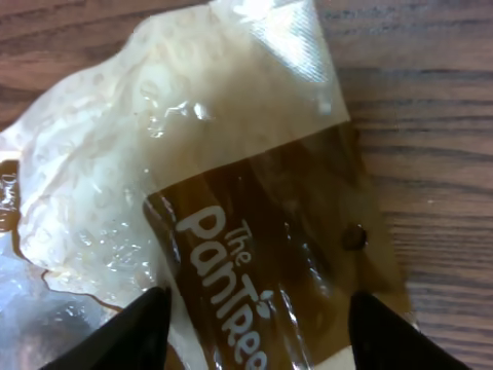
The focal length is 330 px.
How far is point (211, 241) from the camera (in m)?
0.095
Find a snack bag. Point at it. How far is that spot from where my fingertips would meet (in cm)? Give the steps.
Where the fingertips would meet: pixel (261, 306), depth ≈ 9.5 cm
Snack bag: pixel (193, 190), depth ≈ 9.5 cm
Forward = object depth − fingertip depth = 9.5 − 9.5 = 0.0 cm
Right of the fingertips ≈ -1.9 cm
Down from the fingertips ≈ -3.3 cm
Straight-line distance = √(forward² + right² + down²) = √(0.0² + (-1.9)² + (-3.3)²) = 3.8 cm
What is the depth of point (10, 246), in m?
0.106
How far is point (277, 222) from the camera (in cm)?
9.8
